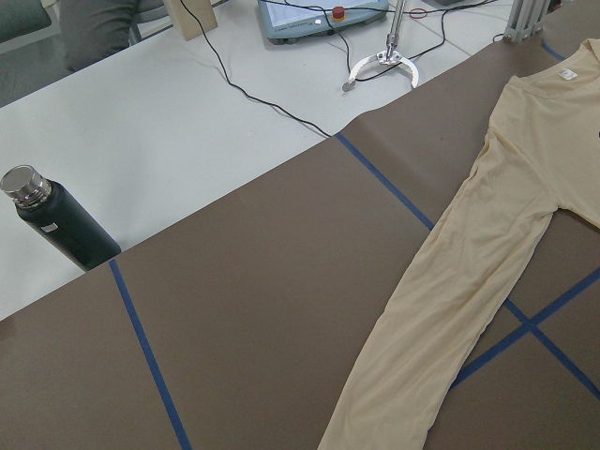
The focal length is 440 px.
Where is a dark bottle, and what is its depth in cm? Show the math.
Pixel: (61, 220)
Edges: (41, 234), (76, 199)
Span in pixels = √((76 − 41)² + (234 − 199)²) = 49 px
Physical span ≈ 6.9 cm
Distance = focal length × physical span / span in pixels = 440 × 6.9 / 49 = 62.0 cm
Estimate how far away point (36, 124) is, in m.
1.018
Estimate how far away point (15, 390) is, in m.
0.552
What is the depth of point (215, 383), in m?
0.522
